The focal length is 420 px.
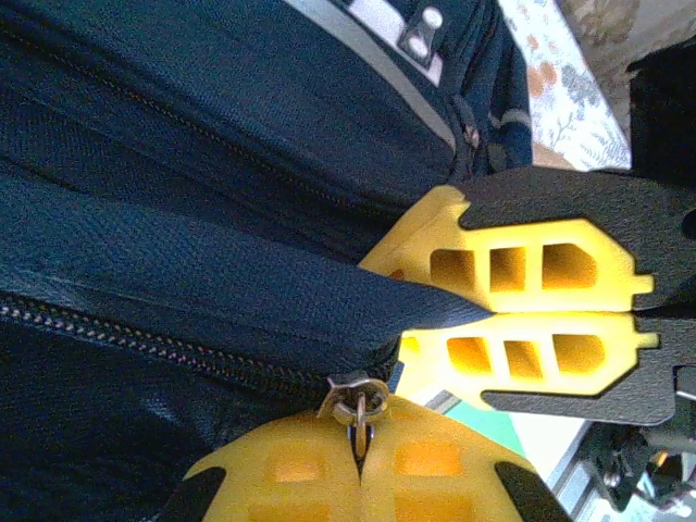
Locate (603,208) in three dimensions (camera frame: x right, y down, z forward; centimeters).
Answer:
(4.9, -1.1, 8.3)

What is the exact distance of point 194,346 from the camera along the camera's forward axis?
0.242 ft

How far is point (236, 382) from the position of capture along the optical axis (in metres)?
0.076

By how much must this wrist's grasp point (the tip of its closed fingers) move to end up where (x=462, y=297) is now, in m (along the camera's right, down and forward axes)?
(0.023, -0.026, 0.001)

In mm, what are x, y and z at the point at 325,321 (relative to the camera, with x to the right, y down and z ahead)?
(-5, 11, 76)

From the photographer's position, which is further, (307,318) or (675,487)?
(675,487)

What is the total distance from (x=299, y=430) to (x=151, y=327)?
3.1 centimetres

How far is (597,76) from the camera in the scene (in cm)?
59.1

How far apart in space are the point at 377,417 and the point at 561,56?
1.887 ft

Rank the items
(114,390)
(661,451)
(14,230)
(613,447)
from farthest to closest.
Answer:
(661,451) → (613,447) → (114,390) → (14,230)

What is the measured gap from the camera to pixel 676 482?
0.439 m

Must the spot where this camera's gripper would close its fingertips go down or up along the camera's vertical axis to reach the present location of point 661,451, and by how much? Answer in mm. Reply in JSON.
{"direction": "down", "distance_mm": 163}

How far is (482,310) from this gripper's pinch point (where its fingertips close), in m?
0.036

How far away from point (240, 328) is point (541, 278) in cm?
6.3

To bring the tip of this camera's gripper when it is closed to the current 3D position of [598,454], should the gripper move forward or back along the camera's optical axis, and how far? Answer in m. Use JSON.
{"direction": "forward", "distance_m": 0.289}

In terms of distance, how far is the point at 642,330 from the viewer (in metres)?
0.087

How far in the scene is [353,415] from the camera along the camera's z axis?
77mm

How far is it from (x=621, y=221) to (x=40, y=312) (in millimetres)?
104

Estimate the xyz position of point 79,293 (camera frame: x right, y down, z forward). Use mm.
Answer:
(-42, 5, 64)

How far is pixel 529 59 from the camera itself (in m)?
0.475

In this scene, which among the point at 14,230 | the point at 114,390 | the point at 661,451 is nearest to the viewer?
the point at 14,230

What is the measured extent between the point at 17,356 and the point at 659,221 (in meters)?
0.122

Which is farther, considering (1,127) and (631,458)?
(631,458)

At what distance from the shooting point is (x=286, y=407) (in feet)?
0.269

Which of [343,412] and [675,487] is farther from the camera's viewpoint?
[675,487]

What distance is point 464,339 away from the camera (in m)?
0.110

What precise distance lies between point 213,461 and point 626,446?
18.17 inches
